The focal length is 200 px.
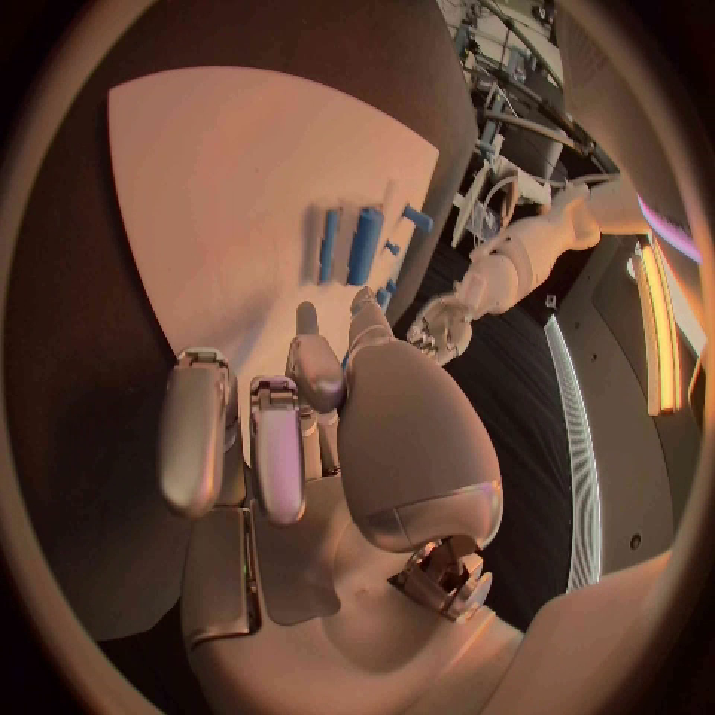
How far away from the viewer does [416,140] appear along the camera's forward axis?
0.585ft

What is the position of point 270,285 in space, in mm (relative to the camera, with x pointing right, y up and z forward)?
(-57, 40, 131)

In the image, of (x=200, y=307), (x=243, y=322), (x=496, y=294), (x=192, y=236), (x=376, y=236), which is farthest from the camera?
(x=496, y=294)

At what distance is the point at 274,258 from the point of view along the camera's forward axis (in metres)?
0.12

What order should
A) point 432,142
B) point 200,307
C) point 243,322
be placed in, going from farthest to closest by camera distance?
point 432,142 > point 243,322 > point 200,307

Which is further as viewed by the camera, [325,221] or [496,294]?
[496,294]

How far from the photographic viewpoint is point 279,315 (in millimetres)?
157

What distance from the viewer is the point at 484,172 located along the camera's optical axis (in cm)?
103.1

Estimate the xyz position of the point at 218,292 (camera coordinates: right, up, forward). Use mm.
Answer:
(-76, 29, 98)

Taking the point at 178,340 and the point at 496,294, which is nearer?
the point at 178,340

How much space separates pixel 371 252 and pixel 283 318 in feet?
0.29

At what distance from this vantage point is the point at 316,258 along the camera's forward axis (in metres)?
0.16

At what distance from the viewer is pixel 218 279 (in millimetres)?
94

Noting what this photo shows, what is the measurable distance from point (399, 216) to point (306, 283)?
171 millimetres

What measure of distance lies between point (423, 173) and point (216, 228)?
297 mm

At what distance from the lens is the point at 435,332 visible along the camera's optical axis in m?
0.37

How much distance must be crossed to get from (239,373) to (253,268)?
7.1 cm

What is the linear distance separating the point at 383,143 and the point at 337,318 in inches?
6.66

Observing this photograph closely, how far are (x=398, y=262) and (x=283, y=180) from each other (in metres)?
0.29

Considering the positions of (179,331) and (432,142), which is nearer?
(179,331)

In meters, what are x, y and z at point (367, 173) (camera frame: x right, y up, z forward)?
(0.014, 0.129, 0.148)

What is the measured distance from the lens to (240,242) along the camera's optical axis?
0.10 meters

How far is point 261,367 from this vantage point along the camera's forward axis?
0.551 ft
